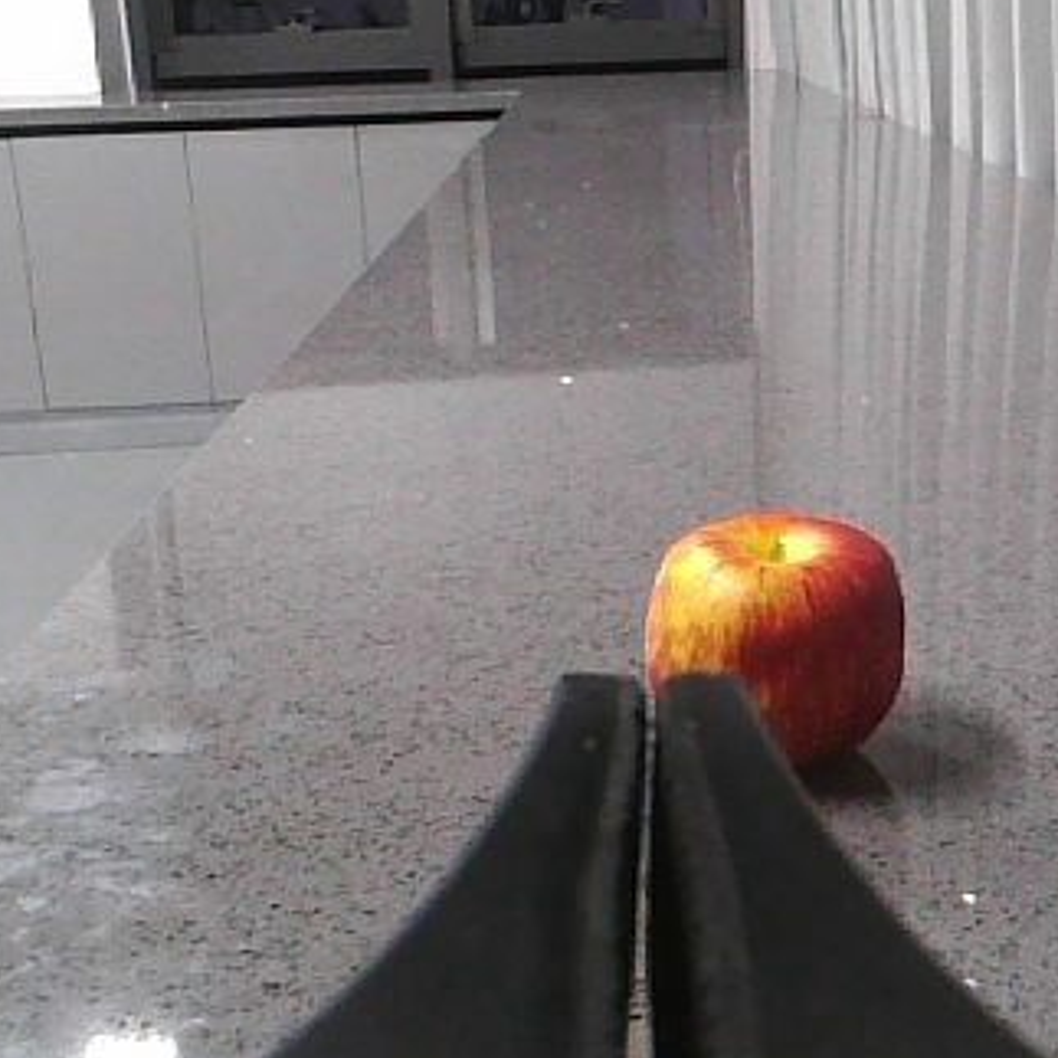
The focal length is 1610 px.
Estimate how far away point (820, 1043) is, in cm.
7.6
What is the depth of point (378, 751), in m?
0.471
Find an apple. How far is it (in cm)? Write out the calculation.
Pixel: (774, 627)
Edge pixels: (664, 563), (901, 682)
Span in the image = sqrt((901 - 664)^2 + (682 - 563)^2) = 265 px
Real span ≈ 7.1 cm
Distance = focal length * real span / span in the image = 1610 * 7.1 / 265 = 43.1 cm
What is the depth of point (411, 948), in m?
0.085
